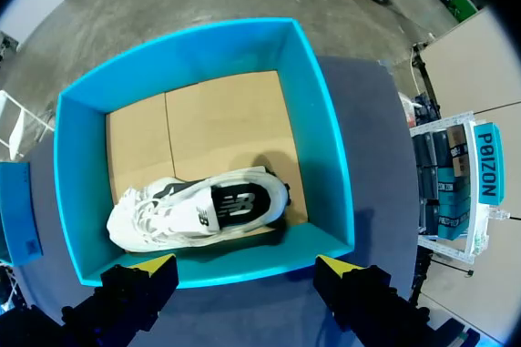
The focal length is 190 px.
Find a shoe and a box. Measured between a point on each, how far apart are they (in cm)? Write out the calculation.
Shoe: pixel (174, 214), depth ≈ 22.7 cm
Box: pixel (204, 53), depth ≈ 22.4 cm
Offset across the image ≈ 23.1 cm
Depth offset = 22.7 - 22.4 = 0.3 cm
Straight-line distance = √(offset across the image² + depth offset²) = √(23.1² + 0.3²) = 23.1 cm
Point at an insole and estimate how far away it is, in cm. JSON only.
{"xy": [239, 203], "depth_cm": 27.1}
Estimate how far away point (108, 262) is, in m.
0.25
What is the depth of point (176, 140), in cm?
31.0
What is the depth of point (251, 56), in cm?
25.6
